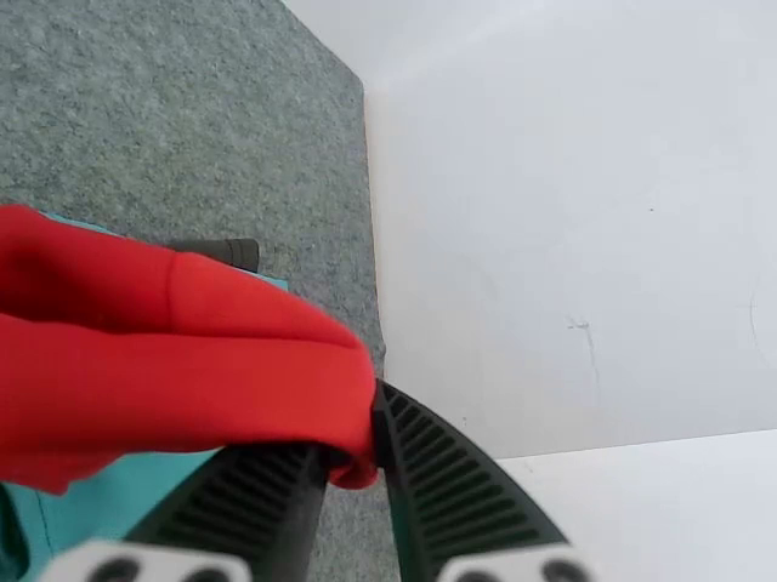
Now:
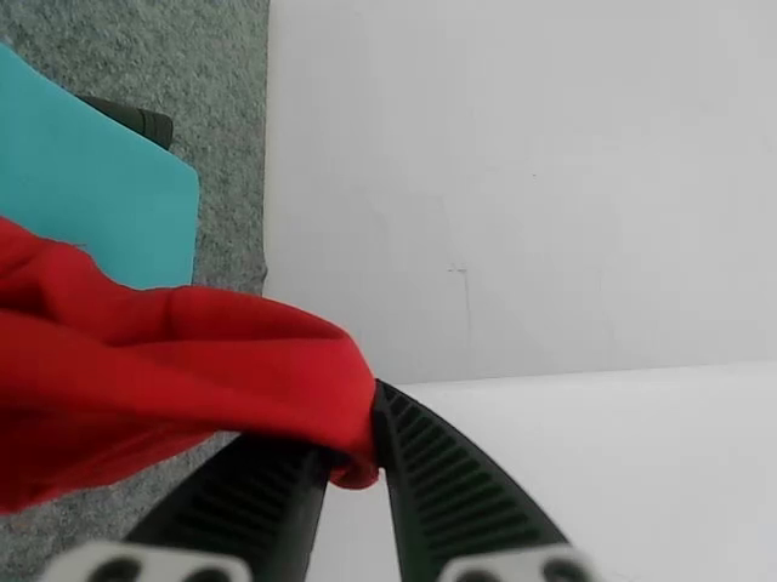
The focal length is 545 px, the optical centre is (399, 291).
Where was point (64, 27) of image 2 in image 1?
[167, 181]
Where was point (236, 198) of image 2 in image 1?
[346, 285]
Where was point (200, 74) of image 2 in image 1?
[298, 182]
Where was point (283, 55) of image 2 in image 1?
[377, 141]
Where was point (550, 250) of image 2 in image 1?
[679, 290]
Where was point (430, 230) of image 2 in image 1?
[538, 287]
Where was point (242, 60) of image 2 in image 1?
[339, 156]
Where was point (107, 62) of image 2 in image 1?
[208, 199]
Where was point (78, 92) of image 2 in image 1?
[182, 233]
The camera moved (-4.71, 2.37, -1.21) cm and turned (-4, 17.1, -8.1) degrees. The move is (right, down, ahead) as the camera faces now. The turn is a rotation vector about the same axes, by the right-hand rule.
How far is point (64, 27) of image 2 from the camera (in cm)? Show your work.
Same point in image 1: (167, 181)
Lens distortion: small
Without the rotation = (167, 181) rotated by (4, -17.1, 8.1) degrees = (-42, 62)
Shift in x = -42 - 64 = -106 px
Pixels from centre = -42 - 399 = -441 px
Depth = (focal length * move right - pixels from centre * move ahead) / shift = (545 * (-4.71) - (-441) * (-1.21)) / (-106) = (-2566.95 - 533.61) / (-106) = -3100.56 / (-106) = 29.3 cm
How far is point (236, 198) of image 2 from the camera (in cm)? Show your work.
Same point in image 1: (346, 285)
Lens distortion: small
Without the rotation = (346, 285) rotated by (4, -17.1, 8.1) degrees = (176, 224)
Shift in x = 176 - 236 = -60 px
Pixels from centre = 176 - 399 = -223 px
Depth = (focal length * move right - pixels from centre * move ahead) / shift = (545 * (-4.71) - (-223) * (-1.21)) / (-60) = (-2566.95 - 269.83) / (-60) = -2836.78 / (-60) = 47.3 cm
